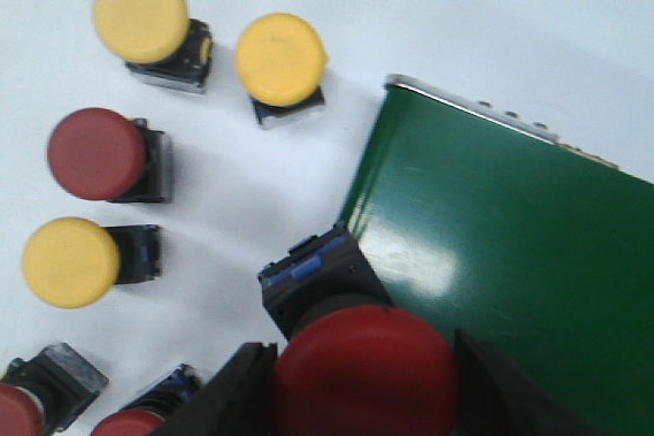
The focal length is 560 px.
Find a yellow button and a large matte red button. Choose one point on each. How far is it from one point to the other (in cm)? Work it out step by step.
Yellow button: pixel (71, 255), depth ≈ 23.4 cm
Large matte red button: pixel (366, 382), depth ≈ 11.1 cm
Difference in the image plane ≈ 12.3 cm
Depth difference = 23.4 - 11.1 = 12.3 cm
Straight-line distance = sqrt(difference in the image plane^2 + depth difference^2) = sqrt(12.3^2 + 12.3^2) = 17.4 cm
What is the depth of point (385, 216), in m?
0.250
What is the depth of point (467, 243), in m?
0.254
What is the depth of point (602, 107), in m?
0.329
